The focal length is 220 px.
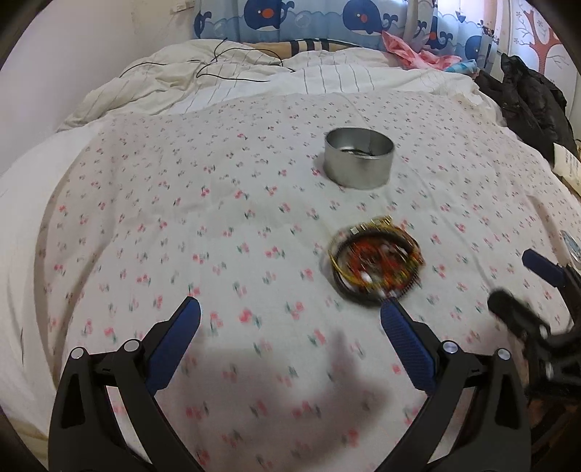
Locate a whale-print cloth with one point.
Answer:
(326, 18)

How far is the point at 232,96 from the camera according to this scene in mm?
534

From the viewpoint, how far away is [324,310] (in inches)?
6.96

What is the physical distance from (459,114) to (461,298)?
60.8cm

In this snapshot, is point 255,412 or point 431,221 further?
point 431,221

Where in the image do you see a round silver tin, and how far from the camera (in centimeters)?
(359, 157), 24.9 centimeters

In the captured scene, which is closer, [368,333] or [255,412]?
[255,412]

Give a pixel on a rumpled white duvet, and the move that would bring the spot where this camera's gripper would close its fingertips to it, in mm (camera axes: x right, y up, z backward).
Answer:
(225,80), offset (-221, 585, -492)

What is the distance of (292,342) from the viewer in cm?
15.6

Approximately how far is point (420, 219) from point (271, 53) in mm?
964

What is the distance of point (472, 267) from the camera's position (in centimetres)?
18.5

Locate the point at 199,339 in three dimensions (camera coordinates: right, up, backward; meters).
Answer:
(-0.073, -0.084, -0.160)

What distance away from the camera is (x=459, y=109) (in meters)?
0.478

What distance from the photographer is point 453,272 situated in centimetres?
18.8

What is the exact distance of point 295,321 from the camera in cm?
16.9

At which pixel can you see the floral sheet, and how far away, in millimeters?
(181, 217), 262 millimeters

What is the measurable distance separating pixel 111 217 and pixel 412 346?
0.376 metres

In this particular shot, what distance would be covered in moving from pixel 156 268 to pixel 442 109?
74.4 centimetres

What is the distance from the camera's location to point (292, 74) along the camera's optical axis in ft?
1.872

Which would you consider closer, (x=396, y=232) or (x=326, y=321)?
(x=326, y=321)

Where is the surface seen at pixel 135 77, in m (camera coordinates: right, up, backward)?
(-0.504, 0.524, -0.460)
